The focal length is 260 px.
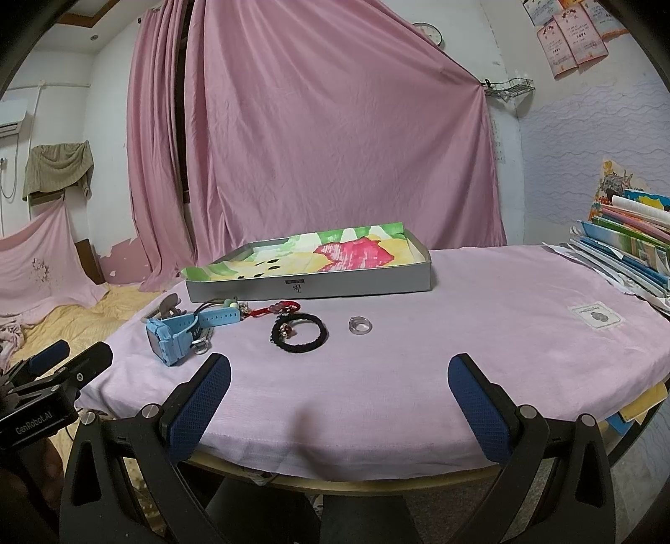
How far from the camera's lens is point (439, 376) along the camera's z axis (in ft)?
0.543

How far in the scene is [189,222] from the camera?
4.657 feet

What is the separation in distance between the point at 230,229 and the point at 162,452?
3.905 ft

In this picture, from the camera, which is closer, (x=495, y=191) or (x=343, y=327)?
(x=343, y=327)

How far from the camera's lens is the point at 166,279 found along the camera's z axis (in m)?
1.523

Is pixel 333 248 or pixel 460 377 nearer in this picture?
pixel 460 377

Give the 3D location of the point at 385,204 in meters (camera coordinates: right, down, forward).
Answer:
(0.220, -0.357, 1.125)

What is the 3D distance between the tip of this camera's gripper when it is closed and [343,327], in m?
0.119

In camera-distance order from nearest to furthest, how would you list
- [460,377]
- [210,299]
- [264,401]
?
[460,377]
[264,401]
[210,299]

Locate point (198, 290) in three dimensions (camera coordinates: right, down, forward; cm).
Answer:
(-19.9, 1.2, 33.2)

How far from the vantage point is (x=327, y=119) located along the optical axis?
103.6cm

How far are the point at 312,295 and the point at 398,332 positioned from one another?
12.5 centimetres

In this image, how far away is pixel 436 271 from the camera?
0.354 metres

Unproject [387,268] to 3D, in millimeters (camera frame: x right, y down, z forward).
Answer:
(57, -15, 286)

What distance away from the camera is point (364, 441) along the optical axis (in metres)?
0.124

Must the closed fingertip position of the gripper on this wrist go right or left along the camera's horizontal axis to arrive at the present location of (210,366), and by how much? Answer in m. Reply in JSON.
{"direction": "left", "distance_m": 0.052}

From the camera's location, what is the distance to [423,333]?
8.62 inches

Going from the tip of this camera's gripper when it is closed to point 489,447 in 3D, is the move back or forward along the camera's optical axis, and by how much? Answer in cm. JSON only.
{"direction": "back", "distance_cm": 6.8}

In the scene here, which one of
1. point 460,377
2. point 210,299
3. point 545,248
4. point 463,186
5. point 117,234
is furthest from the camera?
point 117,234

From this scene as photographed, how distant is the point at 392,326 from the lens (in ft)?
0.779

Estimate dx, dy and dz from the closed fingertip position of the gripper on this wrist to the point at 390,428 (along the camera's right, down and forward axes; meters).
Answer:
(0.030, 0.049, 0.002)

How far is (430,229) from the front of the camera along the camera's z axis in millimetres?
1109

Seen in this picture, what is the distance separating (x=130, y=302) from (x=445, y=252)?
182.6 centimetres

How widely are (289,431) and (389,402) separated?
0.215ft

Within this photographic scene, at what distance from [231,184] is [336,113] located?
601 mm

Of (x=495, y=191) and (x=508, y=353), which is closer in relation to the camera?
(x=508, y=353)

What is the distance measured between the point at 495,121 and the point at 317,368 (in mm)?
1500
